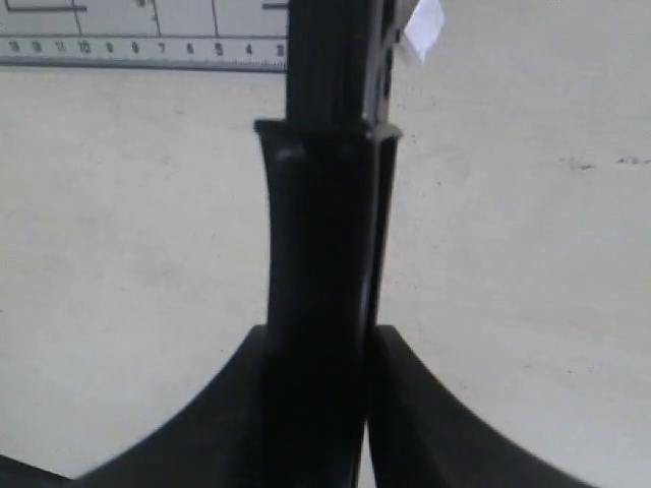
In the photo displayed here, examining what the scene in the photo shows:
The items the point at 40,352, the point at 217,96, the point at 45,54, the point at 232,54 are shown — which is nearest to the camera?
the point at 232,54

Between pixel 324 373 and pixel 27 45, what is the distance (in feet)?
0.527

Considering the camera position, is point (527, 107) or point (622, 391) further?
point (622, 391)

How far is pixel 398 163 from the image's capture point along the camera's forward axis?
7.76 inches

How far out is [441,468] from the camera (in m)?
0.063

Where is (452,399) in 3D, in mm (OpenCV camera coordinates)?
(22, 30, 84)

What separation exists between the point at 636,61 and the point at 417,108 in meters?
0.068

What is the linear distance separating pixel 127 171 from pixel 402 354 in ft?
0.608

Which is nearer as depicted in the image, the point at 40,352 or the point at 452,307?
the point at 452,307

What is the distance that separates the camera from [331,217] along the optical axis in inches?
3.32

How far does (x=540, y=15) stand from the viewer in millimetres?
159

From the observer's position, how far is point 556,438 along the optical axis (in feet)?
0.779

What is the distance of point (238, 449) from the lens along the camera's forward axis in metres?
0.069

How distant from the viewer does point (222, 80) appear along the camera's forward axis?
0.204 meters

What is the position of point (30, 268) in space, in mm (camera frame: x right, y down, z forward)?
(-172, 31, 300)

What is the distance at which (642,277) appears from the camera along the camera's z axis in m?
0.189

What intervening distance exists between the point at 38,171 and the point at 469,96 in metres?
0.214

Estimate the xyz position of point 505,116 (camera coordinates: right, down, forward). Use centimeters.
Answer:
(6.5, -3.5, 17.7)

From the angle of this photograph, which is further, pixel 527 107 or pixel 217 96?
pixel 217 96

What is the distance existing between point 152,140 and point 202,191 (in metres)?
0.032

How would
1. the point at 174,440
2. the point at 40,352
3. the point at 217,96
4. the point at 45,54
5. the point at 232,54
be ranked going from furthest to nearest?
the point at 40,352
the point at 217,96
the point at 45,54
the point at 232,54
the point at 174,440

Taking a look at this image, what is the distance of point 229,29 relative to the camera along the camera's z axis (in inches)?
6.02

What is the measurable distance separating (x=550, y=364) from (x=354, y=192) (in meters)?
0.178
